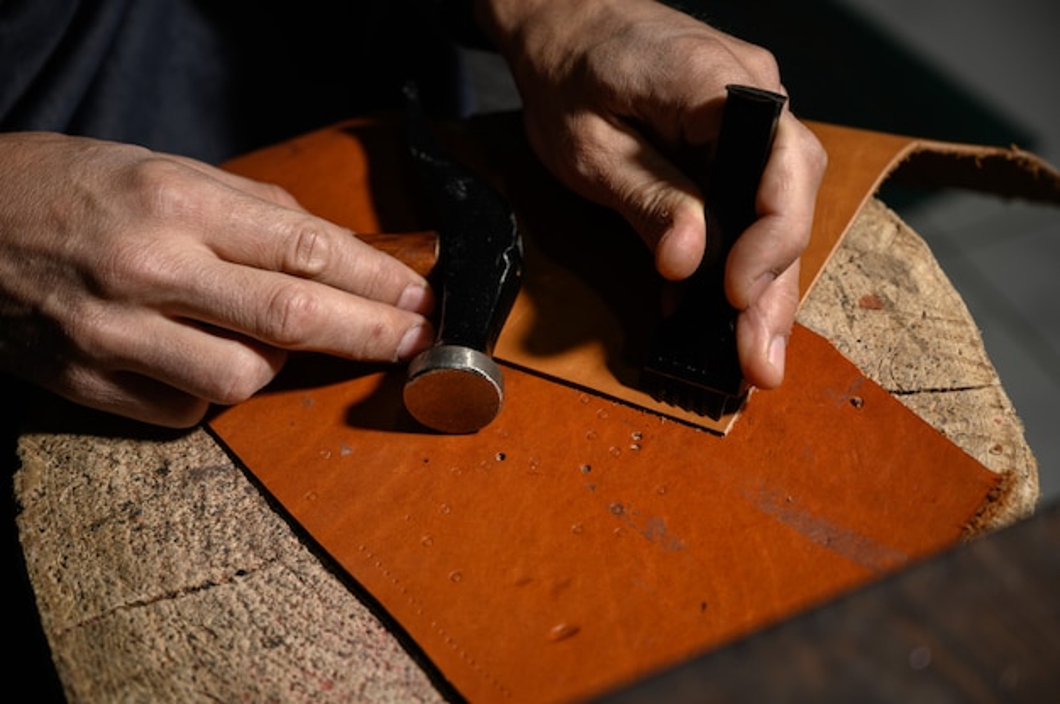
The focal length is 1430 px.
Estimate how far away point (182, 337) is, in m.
0.455
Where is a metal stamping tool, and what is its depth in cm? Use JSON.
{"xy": [705, 305], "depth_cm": 45.8}
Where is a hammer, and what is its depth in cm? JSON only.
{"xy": [463, 291], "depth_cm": 47.0}
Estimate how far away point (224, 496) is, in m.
0.451
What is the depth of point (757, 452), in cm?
44.6
